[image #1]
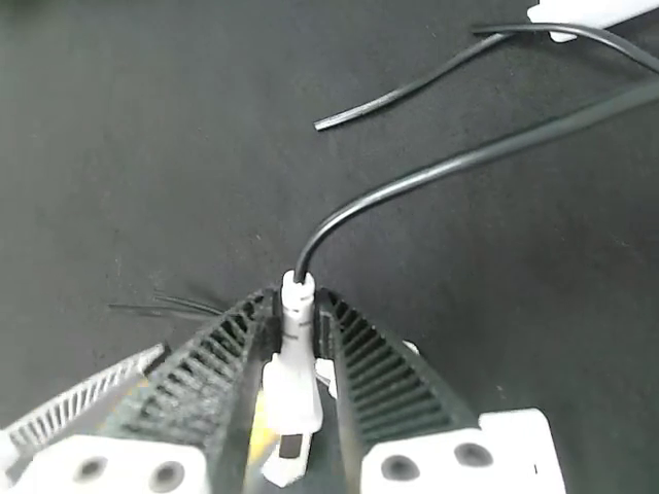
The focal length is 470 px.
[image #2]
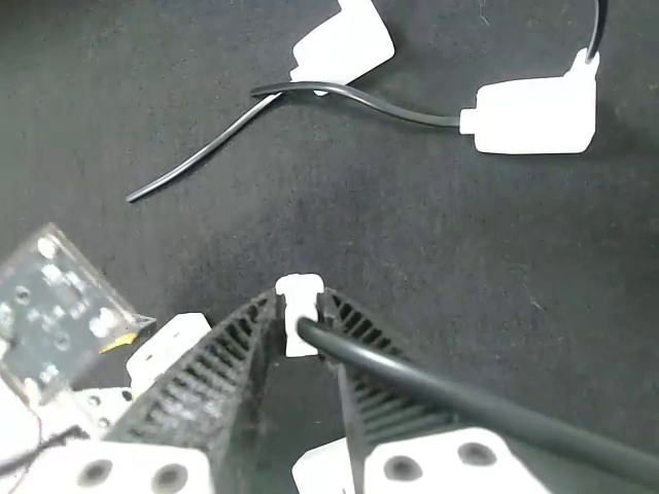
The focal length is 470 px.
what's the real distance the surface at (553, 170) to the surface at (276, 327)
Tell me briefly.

roughly 16.4 centimetres

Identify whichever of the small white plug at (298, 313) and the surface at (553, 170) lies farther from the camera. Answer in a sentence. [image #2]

That's the surface at (553, 170).

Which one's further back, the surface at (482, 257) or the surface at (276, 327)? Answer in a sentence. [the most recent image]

The farther one is the surface at (482, 257).

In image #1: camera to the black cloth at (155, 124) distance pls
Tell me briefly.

35.6 centimetres from the camera.

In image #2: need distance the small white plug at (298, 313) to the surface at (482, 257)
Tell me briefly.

Just about 12.5 centimetres.

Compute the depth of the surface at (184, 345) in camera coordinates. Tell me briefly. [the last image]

24.4 centimetres from the camera.

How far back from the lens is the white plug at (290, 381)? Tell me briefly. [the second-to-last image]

About 13.8 centimetres.

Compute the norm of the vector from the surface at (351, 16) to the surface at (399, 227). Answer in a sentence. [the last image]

I get 11.0 centimetres.

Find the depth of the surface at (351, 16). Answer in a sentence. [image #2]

It's about 23.8 centimetres away.

